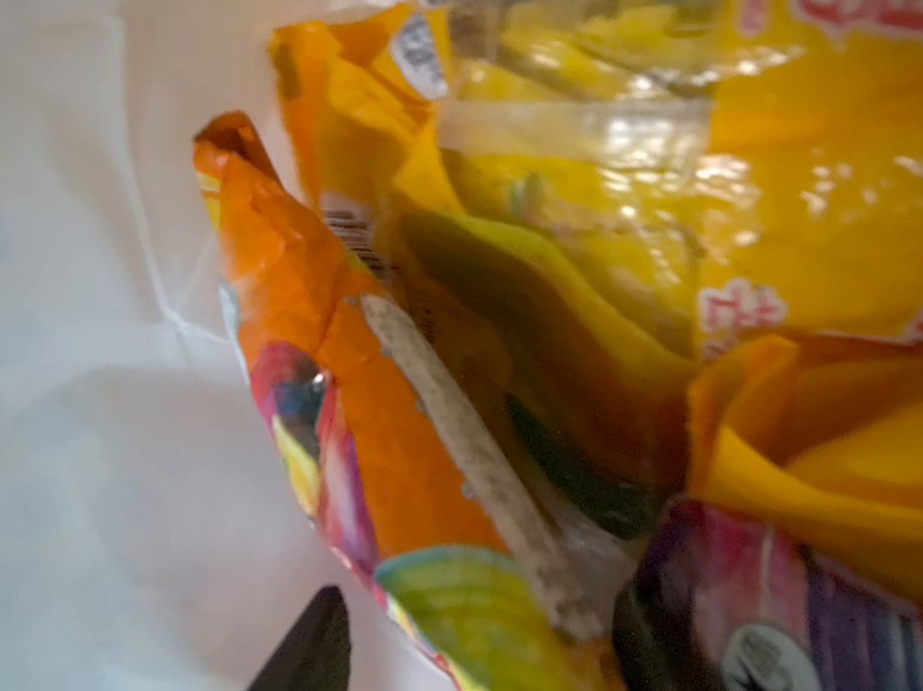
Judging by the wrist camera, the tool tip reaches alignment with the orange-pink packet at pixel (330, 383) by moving up.
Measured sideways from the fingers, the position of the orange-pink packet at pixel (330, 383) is 2 cm left.
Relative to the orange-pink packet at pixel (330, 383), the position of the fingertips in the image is lower.
